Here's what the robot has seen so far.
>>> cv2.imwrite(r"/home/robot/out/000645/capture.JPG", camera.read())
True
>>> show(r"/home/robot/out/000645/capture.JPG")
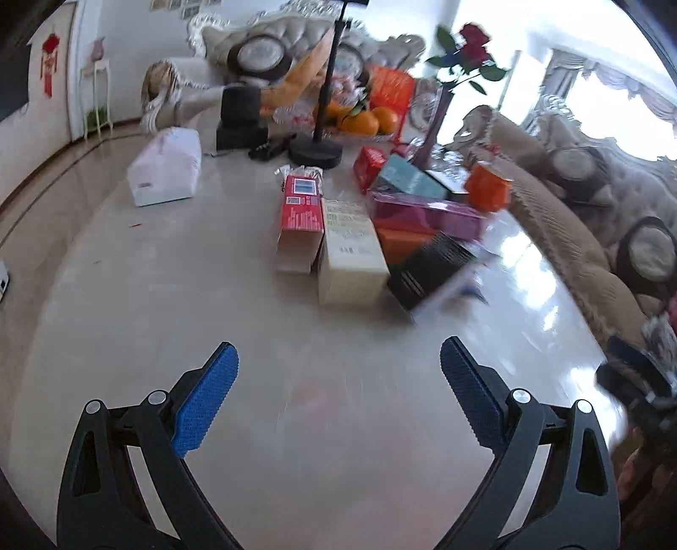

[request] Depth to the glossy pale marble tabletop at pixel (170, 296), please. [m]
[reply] Approx. 0.188 m.
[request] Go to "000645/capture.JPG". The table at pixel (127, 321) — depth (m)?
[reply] Approx. 0.160 m.
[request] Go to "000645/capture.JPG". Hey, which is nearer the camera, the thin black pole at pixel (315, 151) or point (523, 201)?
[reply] The thin black pole at pixel (315, 151).
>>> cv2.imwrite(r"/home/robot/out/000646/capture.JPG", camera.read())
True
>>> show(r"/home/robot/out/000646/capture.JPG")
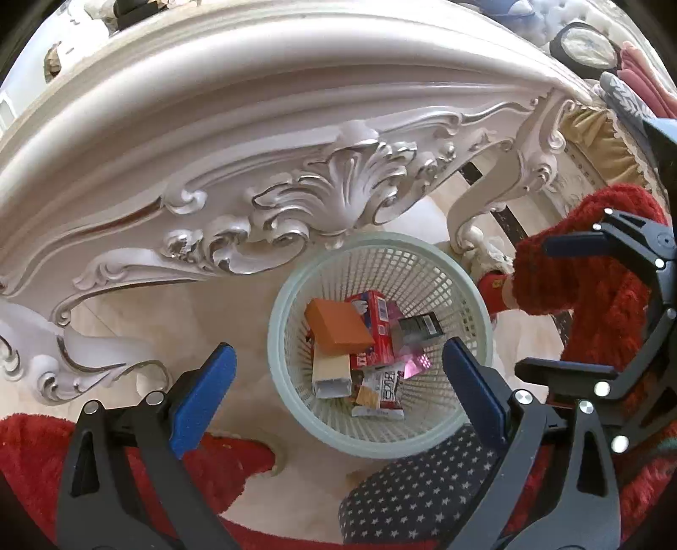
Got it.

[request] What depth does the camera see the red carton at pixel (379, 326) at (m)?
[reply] Approx. 0.341 m.
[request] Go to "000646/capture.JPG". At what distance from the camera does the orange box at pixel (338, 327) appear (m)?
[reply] Approx. 0.314 m.
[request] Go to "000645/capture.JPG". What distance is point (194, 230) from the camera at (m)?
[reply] Approx. 0.250 m.
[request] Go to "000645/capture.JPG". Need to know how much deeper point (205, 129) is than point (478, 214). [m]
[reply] Approx. 0.245 m.
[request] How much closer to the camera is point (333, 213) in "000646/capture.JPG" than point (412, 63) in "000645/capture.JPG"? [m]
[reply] 1.139 m.
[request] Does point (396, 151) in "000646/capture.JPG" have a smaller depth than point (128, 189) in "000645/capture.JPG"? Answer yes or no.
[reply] Yes.
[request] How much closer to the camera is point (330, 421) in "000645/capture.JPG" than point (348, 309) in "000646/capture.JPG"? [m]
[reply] 0.193 m.
